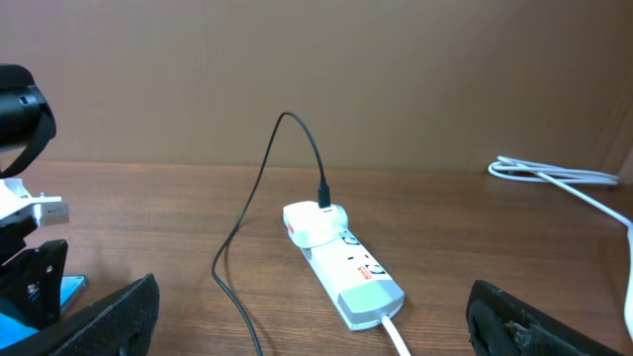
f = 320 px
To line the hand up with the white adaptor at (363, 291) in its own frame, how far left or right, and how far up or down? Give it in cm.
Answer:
Right by 4.8 cm, down by 16.2 cm
